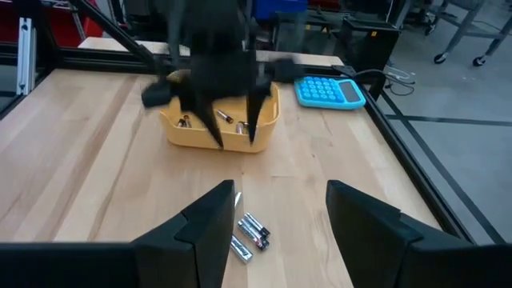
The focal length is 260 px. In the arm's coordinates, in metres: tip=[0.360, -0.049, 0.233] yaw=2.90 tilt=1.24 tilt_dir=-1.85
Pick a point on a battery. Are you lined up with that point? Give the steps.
Battery: pixel (262, 230)
Going straight down, the gripper lands: below the picture
Gap right in the picture ≈ 0.019 m
Gap up in the picture ≈ 0.123 m
Picture right, in the arm's axes = (cos(yaw), sin(yaw)) = (cos(2.90), sin(2.90)) = (-0.971, 0.239)
Picture up, in the arm's axes = (-sin(yaw), cos(yaw)) = (-0.239, -0.971)
Move = gap right · picture right + gap up · picture up = 0.019 · (-0.971, 0.239) + 0.123 · (-0.239, -0.971) = (-0.048, -0.115) m
Target = tip + move = (0.360, -0.049) + (-0.048, -0.115) = (0.312, -0.164) m
Length of the move = √((-0.048)² + (-0.115)²) = 0.125 m
Lined up (within 0.02 m)? 0.125 ≥ 0.02, so no
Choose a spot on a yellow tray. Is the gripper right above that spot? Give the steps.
Yellow tray: pixel (193, 137)
Going straight down, the gripper lands: below the picture
Gap right in the picture ≈ -0.099 m
Gap up in the picture ≈ 0.271 m
Picture right, in the arm's axes = (cos(yaw), sin(yaw)) = (cos(2.90), sin(2.90)) = (-0.971, 0.239)
Picture up, in the arm's axes = (-sin(yaw), cos(yaw)) = (-0.239, -0.971)
Move = gap right · picture right + gap up · picture up = -0.099 · (-0.971, 0.239) + 0.271 · (-0.239, -0.971) = (0.031, -0.287) m
Target = tip + move = (0.360, -0.049) + (0.031, -0.287) = (0.391, -0.336) m
Length of the move = √(0.031² + (-0.287)²) = 0.289 m
Lined up (within 0.02 m)? 0.289 ≥ 0.02, so no
